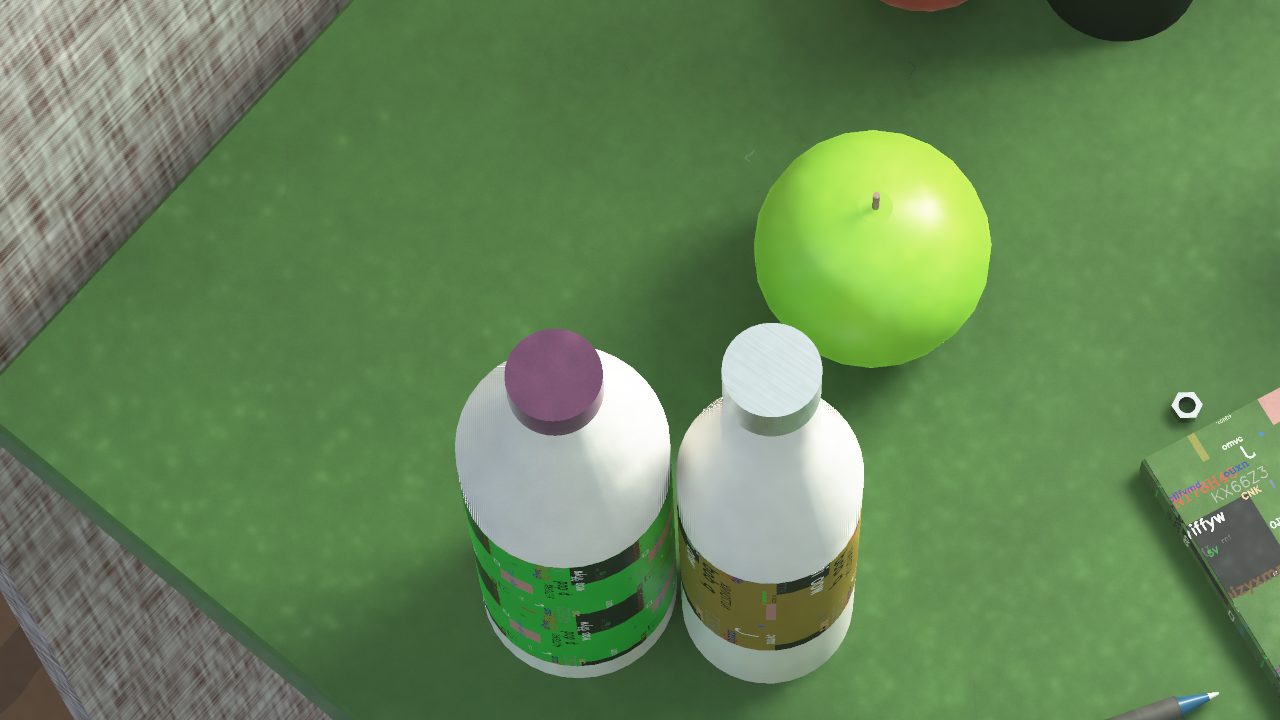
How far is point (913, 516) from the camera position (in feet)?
4.69

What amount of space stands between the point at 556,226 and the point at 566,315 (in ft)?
0.12

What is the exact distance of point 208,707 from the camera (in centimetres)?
200.5

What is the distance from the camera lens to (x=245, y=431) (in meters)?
1.45

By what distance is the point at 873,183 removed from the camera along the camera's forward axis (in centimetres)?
139.3

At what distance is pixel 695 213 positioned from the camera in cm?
147.3

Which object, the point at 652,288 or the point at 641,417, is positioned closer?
the point at 641,417

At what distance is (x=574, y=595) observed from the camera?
4.338 ft

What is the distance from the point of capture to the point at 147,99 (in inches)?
57.74

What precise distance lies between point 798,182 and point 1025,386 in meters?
0.12

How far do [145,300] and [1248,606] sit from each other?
16.10 inches

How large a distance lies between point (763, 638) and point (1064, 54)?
0.888 ft

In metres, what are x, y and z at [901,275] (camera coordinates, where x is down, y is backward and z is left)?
(-0.029, -1.387, -0.090)

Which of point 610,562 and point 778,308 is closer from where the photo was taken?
point 610,562

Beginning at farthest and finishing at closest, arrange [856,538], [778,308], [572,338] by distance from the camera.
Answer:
[778,308] → [856,538] → [572,338]

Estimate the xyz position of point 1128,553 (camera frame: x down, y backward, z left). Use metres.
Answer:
(0.068, -1.424, -0.172)

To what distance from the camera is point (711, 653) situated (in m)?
1.40
